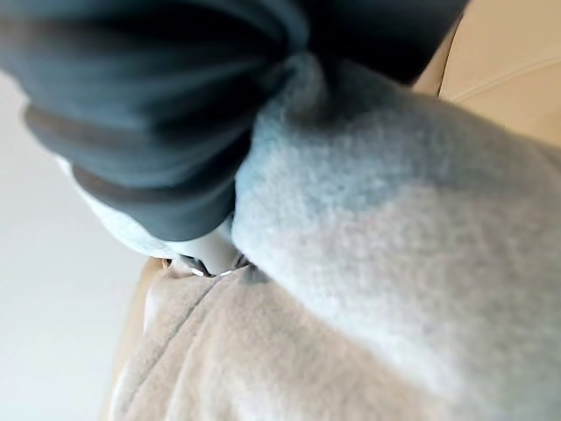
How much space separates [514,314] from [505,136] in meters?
0.05

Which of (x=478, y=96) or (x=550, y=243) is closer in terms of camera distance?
(x=550, y=243)

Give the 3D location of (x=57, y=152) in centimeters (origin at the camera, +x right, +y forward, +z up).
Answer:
(-5.5, 7.3, 1.9)

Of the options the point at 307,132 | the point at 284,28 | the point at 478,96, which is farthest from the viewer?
the point at 478,96

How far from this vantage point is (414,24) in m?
0.06

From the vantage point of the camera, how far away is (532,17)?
0.35 metres

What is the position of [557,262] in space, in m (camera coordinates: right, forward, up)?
(0.077, 0.073, -0.010)

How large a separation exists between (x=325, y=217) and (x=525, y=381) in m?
0.06

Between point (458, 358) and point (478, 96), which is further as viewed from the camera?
point (478, 96)

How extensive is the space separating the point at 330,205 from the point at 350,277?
0.02 metres

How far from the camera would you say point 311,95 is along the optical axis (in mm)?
70

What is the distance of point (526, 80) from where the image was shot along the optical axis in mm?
350

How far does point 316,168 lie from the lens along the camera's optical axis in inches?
3.23

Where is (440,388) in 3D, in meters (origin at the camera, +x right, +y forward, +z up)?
(0.045, 0.073, -0.043)

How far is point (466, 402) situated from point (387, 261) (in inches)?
1.52

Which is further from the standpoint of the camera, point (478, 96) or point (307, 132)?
point (478, 96)

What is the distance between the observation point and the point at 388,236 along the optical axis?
0.274 feet

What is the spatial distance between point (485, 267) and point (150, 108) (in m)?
0.10

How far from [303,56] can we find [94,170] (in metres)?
0.06

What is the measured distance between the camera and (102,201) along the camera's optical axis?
0.262ft

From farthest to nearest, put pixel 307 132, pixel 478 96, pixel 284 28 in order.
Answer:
pixel 478 96 > pixel 307 132 > pixel 284 28

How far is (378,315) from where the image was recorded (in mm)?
82

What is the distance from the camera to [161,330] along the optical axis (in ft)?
0.30
